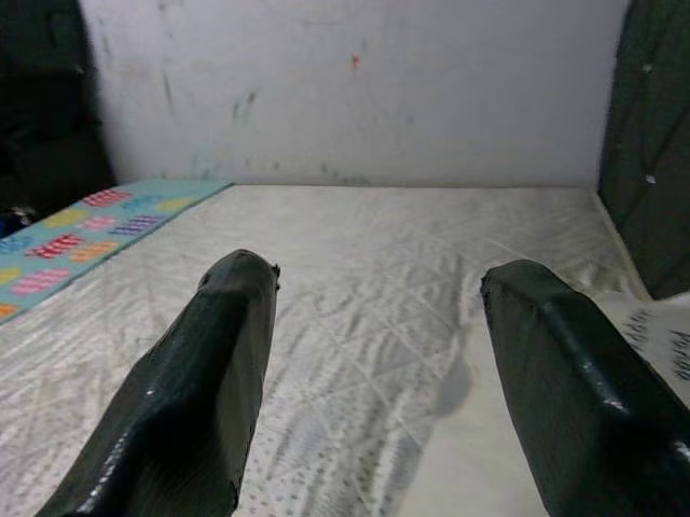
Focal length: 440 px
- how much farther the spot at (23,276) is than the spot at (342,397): 494mm
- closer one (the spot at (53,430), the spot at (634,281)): the spot at (53,430)
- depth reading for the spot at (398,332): 780mm
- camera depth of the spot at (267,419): 629mm
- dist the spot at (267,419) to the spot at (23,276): 915mm
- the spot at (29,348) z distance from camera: 854mm
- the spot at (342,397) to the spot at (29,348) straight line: 640mm
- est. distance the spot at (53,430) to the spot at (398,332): 555mm
